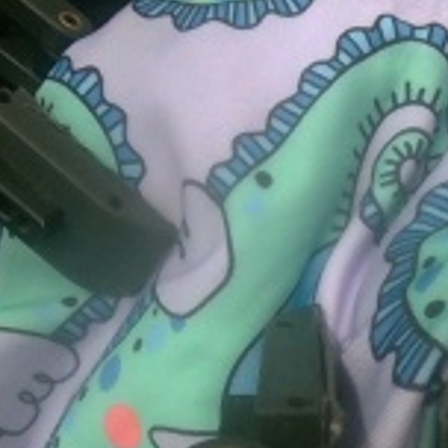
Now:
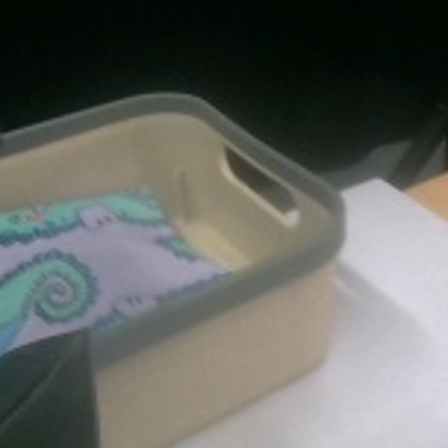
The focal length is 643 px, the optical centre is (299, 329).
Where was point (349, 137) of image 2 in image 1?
out of view
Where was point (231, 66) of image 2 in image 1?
out of view
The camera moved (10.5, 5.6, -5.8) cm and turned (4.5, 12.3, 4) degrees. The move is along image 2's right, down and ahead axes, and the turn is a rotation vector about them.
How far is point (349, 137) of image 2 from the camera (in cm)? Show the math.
Same point in image 1: out of view, so can't triangulate
Depth by eye: about 138.8 cm
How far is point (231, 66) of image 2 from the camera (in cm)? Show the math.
Same point in image 1: out of view, so can't triangulate
Depth by eye: about 117.4 cm
